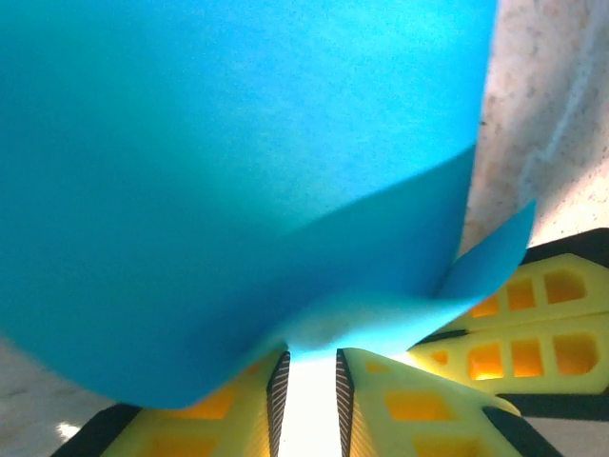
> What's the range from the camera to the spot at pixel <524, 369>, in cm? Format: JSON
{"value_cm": 10.0}
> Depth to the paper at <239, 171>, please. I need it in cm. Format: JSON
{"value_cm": 6.0}
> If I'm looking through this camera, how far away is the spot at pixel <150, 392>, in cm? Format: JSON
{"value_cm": 6.5}
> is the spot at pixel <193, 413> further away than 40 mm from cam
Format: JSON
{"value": true}
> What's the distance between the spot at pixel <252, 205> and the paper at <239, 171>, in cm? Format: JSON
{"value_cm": 0.7}
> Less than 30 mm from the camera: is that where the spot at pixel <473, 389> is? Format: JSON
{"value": false}
